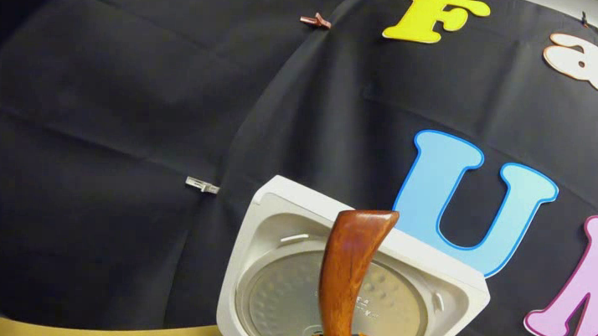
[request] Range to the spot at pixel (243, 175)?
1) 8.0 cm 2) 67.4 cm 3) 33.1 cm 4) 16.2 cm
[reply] 2
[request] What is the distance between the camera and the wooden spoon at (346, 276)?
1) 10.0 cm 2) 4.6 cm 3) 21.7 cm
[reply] 1
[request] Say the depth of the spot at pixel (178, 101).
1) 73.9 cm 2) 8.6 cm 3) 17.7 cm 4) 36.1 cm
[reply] 1
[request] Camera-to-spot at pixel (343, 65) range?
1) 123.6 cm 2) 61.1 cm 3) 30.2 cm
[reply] 2
